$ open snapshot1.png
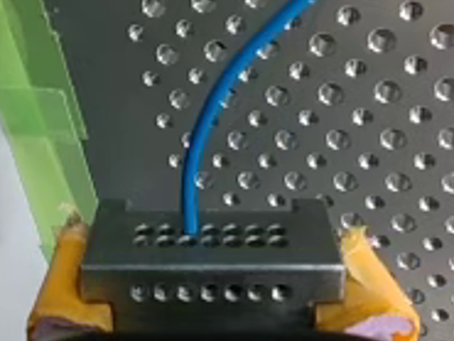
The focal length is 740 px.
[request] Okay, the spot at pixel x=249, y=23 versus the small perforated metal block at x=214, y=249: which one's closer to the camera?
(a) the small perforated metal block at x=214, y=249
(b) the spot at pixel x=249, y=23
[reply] (a)
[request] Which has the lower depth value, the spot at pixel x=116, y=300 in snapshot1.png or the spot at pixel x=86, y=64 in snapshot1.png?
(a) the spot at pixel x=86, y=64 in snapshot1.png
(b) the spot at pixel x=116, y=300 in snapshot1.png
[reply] (b)
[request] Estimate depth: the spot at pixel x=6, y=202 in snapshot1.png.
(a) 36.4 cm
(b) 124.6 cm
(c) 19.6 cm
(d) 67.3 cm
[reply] (a)
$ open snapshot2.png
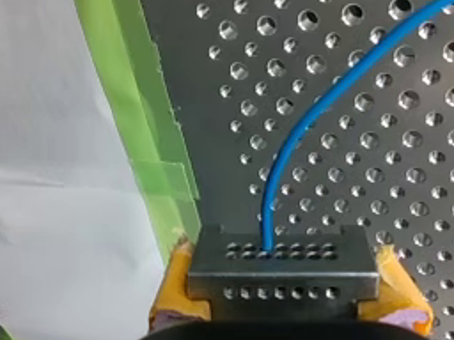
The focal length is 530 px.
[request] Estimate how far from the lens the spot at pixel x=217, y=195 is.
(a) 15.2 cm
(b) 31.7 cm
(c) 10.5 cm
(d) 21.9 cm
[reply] (b)
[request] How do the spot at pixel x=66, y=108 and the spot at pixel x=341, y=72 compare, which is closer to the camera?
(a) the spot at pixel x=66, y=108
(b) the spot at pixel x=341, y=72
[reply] (b)
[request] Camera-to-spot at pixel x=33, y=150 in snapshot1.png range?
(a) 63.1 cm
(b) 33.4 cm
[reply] (b)
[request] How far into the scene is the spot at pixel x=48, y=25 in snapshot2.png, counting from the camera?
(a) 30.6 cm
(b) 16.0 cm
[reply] (a)
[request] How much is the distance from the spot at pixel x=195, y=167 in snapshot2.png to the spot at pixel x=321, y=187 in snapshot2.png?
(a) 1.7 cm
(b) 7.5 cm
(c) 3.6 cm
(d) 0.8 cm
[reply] (b)
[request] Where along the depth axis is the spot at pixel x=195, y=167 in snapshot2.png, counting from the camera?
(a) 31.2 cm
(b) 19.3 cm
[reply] (a)
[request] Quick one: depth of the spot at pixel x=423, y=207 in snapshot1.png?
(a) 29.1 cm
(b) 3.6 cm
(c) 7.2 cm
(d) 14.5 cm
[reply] (a)
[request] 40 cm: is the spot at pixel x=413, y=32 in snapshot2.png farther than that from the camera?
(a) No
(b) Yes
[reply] (a)
